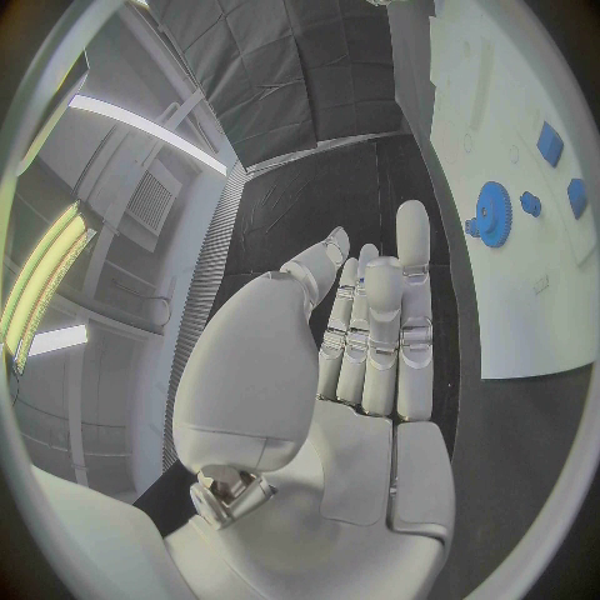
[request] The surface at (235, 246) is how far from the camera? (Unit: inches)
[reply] 43.5 inches
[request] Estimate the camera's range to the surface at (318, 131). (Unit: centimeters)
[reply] 95.2 centimeters
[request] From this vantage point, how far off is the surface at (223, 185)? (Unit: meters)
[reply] 1.471 meters
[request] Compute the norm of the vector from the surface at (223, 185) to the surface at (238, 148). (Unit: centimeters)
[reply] 51.2 centimeters
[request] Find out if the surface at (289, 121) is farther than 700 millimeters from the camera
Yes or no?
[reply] yes
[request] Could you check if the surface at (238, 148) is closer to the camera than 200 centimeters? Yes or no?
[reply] yes
